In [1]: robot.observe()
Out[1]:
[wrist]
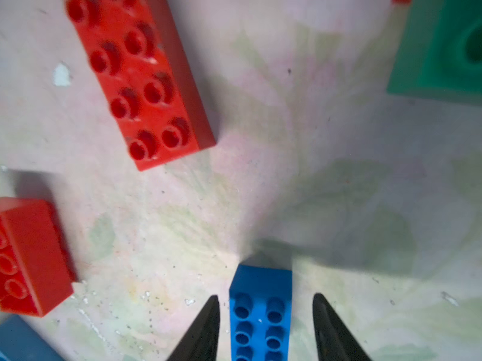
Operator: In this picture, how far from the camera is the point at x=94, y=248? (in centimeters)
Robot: 14.2 cm
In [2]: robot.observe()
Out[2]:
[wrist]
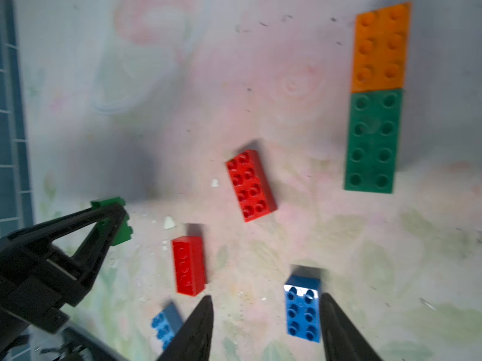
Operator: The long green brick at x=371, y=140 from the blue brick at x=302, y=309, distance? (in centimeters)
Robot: 14.9 cm
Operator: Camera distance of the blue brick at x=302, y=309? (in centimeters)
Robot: 18.0 cm
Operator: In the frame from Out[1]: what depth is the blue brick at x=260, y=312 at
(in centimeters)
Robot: 9.7 cm
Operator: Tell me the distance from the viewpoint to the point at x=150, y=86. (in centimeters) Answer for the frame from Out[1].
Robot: 8.5 cm
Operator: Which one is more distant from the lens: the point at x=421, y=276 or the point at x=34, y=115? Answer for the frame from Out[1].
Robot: the point at x=34, y=115
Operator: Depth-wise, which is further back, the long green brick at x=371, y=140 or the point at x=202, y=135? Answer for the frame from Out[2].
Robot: the point at x=202, y=135
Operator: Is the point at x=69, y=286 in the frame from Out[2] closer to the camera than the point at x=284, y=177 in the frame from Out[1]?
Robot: no
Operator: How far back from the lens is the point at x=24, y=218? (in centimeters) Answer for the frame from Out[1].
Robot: 12.6 cm
